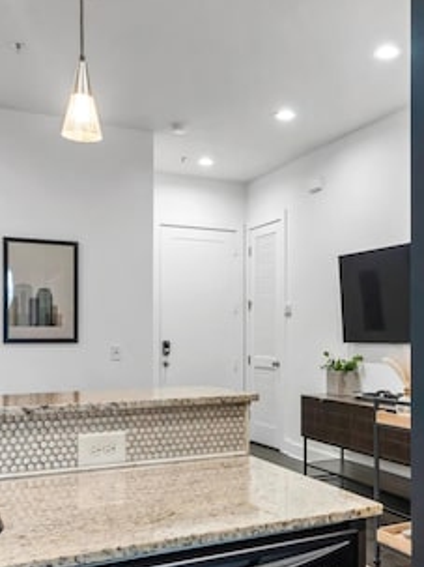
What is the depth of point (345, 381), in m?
4.934
